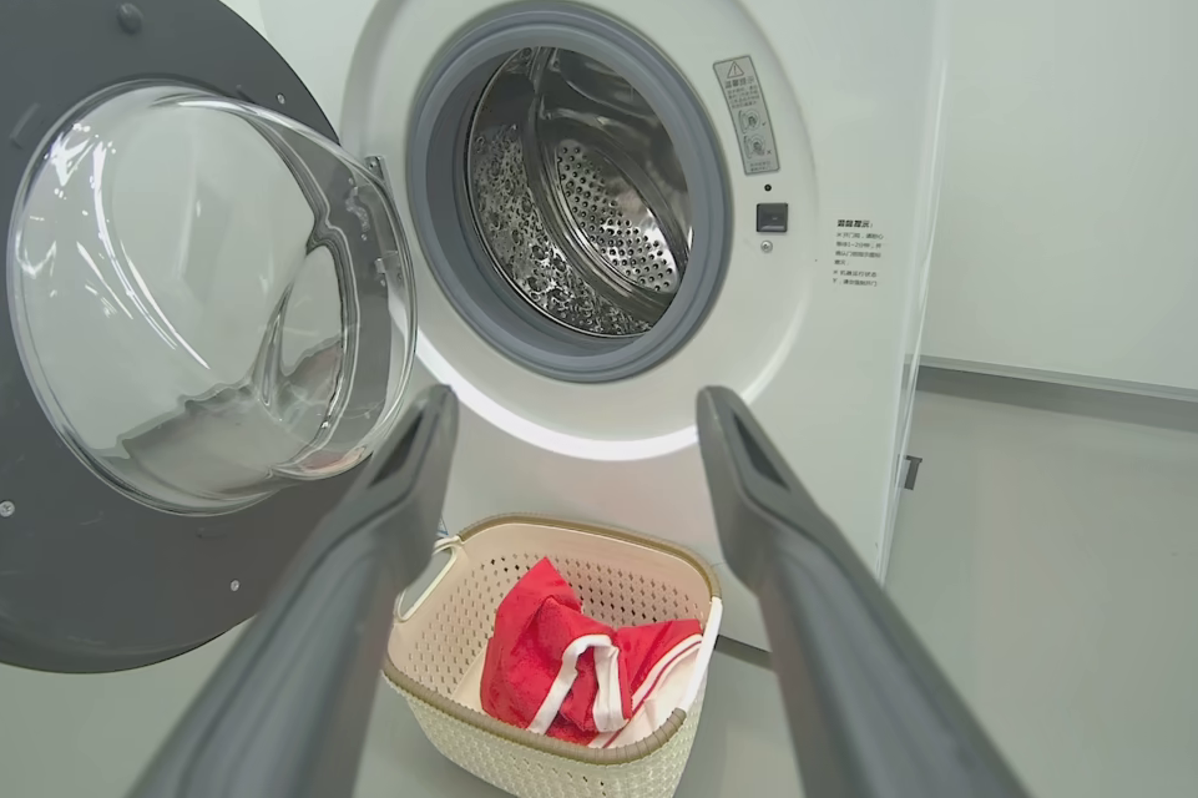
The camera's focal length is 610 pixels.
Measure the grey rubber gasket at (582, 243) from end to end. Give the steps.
True span ~ 31.3 cm
Endpoints: (515, 6), (621, 378)
Span in the image = sqrt((621 - 515)**2 + (378 - 6)**2) = 387 px
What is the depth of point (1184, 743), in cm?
49.2
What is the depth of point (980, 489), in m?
0.821
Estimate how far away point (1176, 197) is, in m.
0.737
